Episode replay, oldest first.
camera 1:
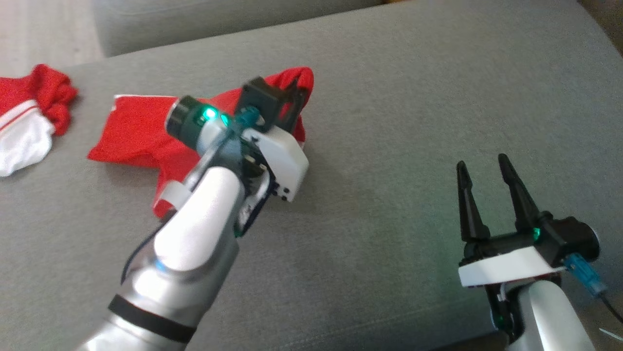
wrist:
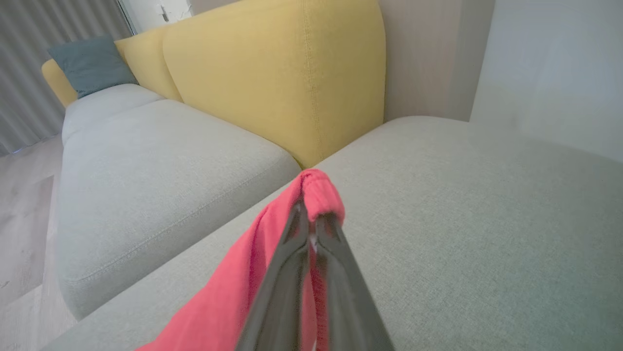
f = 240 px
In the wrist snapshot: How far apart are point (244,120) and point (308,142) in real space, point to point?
Just about 30.8 cm.
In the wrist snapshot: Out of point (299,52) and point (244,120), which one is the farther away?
Point (244,120), it's more distant.
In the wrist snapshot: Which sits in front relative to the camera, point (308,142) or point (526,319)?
Pretty sure it's point (526,319).
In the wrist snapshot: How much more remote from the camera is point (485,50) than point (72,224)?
20.8 cm farther.
